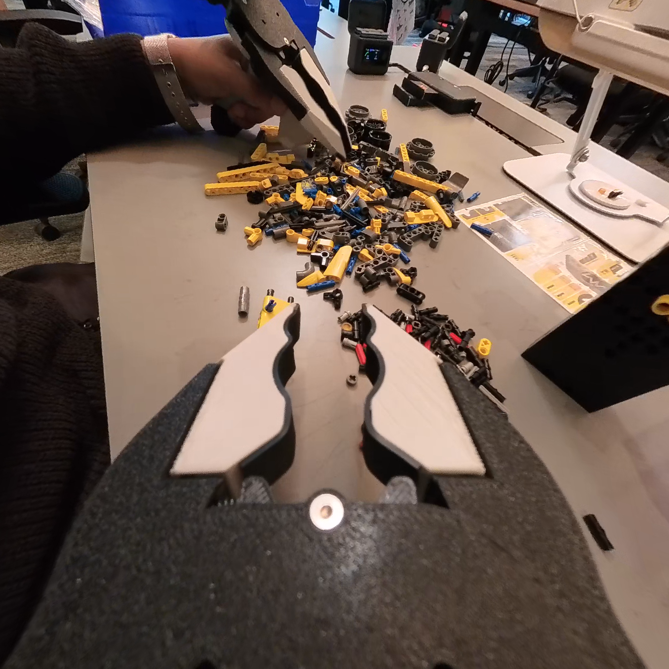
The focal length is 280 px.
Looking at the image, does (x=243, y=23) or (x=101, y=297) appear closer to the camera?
(x=101, y=297)

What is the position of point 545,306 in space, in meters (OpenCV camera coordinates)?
(0.188, -0.025, 0.250)

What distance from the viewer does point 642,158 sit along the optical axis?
2.46m

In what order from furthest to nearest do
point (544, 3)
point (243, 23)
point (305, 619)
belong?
point (544, 3)
point (243, 23)
point (305, 619)

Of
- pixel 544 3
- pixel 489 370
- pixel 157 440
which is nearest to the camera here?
pixel 157 440

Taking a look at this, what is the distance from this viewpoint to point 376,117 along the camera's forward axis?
442mm

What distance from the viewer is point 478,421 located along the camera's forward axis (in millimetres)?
75

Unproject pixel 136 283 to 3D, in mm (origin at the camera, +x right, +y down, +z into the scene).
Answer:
(-149, -39, 211)

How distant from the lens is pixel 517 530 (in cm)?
5.3

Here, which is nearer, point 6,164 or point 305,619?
point 305,619

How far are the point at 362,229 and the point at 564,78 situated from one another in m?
2.42

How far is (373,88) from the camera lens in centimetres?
51.7

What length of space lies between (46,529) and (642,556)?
30.9cm

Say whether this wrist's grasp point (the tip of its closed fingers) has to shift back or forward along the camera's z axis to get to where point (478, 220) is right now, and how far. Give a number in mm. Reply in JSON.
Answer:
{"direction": "forward", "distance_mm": 162}

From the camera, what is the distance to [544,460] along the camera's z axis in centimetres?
17.3

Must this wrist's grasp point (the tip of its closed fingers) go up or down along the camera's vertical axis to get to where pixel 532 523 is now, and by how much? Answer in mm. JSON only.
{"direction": "down", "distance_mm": 51}

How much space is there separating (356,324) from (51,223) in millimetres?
1648

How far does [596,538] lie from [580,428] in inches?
2.55

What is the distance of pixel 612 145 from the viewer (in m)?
2.42

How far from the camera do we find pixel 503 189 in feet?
1.19

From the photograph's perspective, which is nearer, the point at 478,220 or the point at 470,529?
the point at 470,529

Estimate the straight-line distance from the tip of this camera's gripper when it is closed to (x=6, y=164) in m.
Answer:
0.37

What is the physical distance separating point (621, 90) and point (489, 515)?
7.587ft

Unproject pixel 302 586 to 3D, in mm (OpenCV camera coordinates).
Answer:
(-5, 39, 43)

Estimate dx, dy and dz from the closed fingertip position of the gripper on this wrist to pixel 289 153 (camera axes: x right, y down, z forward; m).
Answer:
(-0.056, -0.209, 0.193)

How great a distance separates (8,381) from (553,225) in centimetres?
49.2

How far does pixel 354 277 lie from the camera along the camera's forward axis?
242mm
